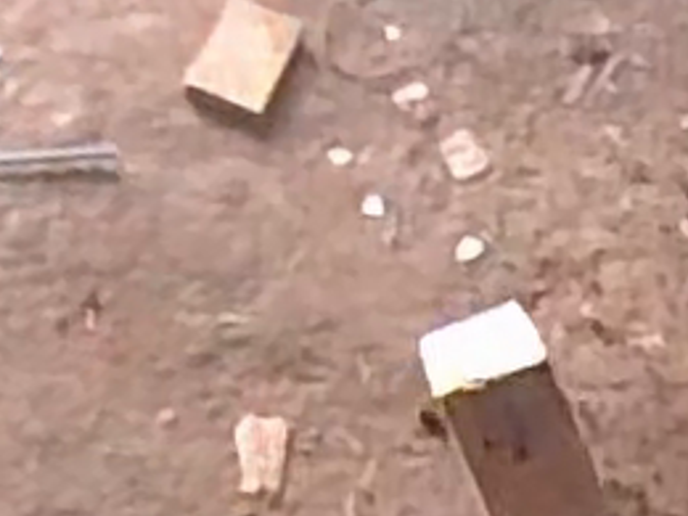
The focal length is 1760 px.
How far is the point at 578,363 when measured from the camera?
1.348 metres

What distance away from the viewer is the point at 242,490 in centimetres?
129.9

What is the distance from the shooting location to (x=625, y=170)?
1.449 m

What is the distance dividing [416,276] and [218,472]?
8.67 inches

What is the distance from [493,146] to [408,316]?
17.9 centimetres

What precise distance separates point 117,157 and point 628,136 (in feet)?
1.396

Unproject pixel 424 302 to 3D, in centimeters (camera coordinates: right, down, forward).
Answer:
(6.3, 3.5, 136.8)

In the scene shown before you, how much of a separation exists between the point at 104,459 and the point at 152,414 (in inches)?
1.91

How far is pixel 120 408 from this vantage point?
1315 millimetres

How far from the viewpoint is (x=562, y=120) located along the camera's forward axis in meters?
1.470

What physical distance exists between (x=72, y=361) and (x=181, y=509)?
14.2 centimetres

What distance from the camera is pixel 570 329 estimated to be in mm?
1372

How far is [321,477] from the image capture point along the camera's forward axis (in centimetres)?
131.0

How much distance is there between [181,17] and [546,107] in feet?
1.037

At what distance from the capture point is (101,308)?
4.431ft

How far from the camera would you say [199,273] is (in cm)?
135.6

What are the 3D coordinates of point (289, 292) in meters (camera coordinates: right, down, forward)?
(-0.042, 0.026, 1.352)

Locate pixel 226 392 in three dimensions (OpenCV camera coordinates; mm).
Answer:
(-88, 101, 1324)
